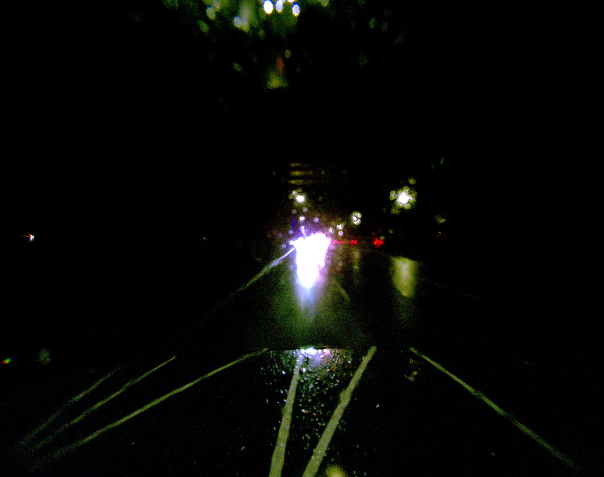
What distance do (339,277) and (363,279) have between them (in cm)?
96

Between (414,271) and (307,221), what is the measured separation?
48.4m

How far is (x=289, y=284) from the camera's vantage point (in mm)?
7792

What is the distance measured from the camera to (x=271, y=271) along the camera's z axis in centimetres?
1134

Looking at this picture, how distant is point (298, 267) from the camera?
12.1 meters

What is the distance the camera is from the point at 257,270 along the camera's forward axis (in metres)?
10.1

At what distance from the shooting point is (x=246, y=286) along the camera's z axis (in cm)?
701

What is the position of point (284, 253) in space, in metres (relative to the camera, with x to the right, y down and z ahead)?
(-1.94, 1.31, 21.70)

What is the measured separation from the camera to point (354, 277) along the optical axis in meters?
9.09

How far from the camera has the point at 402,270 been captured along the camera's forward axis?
33.9ft

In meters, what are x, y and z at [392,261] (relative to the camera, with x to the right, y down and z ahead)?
(5.98, 1.36, 14.20)

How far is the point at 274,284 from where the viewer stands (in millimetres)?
7729

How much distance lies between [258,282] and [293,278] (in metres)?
1.41

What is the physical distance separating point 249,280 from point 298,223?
169ft

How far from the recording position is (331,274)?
31.9 feet

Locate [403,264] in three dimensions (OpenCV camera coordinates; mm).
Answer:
(5733, 1379, 12142)
